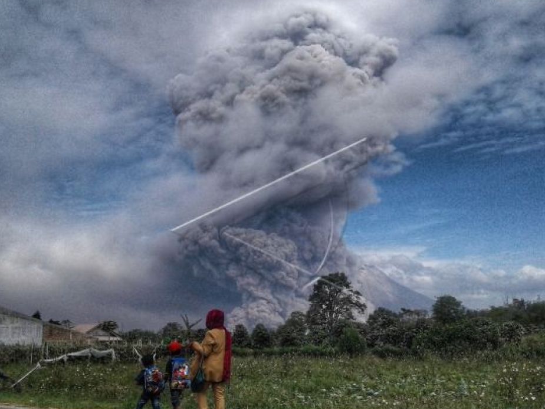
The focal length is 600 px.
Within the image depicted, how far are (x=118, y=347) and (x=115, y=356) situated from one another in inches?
162

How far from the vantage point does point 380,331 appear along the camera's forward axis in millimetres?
45753

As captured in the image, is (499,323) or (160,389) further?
(499,323)

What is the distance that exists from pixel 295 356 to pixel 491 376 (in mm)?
16358

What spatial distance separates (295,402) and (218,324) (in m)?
4.19

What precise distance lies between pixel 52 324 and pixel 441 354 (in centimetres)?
2909

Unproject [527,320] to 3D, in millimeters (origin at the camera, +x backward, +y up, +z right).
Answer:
(-64531, -12456, 27250)

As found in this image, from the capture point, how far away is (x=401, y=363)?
27.1 metres

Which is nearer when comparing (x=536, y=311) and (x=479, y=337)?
(x=479, y=337)

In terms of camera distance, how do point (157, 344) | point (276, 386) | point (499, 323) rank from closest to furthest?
point (276, 386) < point (157, 344) < point (499, 323)

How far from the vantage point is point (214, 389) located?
376 inches

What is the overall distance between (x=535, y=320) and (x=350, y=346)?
37.1 meters

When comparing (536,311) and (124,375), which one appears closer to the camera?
(124,375)

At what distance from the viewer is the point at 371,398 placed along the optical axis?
13767 mm

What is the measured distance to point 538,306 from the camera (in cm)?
6942

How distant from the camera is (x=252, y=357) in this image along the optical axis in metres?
36.2

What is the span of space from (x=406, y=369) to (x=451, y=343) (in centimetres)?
1519

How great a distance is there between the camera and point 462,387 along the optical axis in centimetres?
1610

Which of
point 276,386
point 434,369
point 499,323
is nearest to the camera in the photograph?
point 276,386

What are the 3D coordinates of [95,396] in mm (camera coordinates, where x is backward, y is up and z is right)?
(-14168, -4528, -4171)

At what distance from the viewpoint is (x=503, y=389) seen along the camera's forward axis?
13.7 metres

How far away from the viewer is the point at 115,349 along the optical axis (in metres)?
32.9

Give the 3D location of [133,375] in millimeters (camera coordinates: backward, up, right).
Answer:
(-18415, -5233, -4280)
